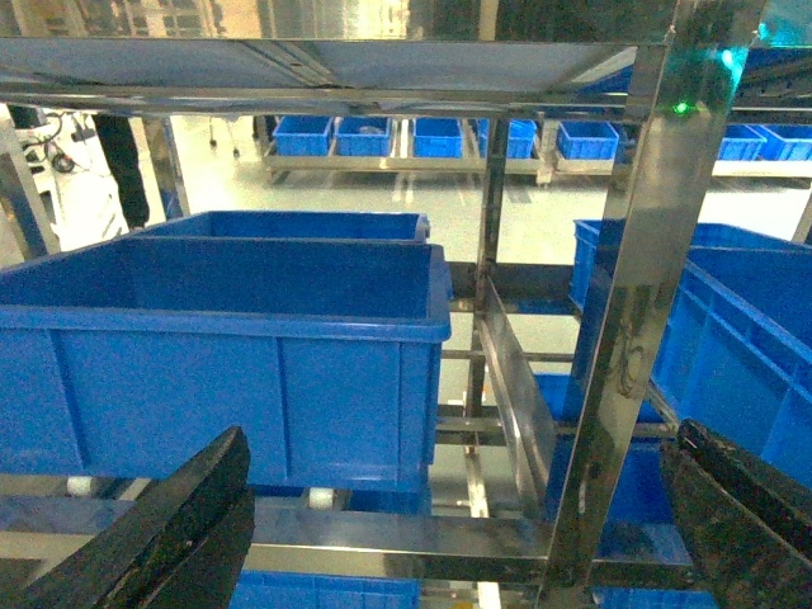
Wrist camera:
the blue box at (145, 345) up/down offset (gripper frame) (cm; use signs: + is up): -16.5
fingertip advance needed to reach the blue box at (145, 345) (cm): 28.0
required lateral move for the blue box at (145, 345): left
